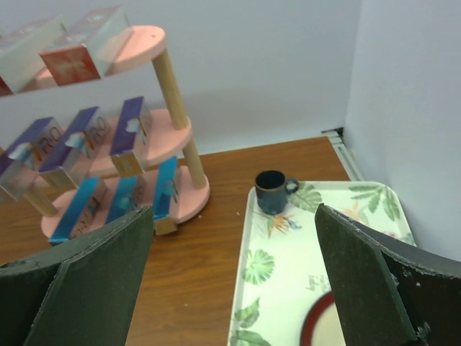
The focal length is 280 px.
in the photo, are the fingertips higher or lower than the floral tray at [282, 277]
Higher
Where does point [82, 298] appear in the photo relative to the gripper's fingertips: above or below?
Below
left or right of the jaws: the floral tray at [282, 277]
Right
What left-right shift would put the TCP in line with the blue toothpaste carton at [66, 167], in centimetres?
Left 26.0 centimetres
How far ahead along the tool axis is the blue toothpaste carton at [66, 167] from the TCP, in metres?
Roughly 0.206 metres
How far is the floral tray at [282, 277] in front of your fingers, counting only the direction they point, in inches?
Roughly 3.9 inches
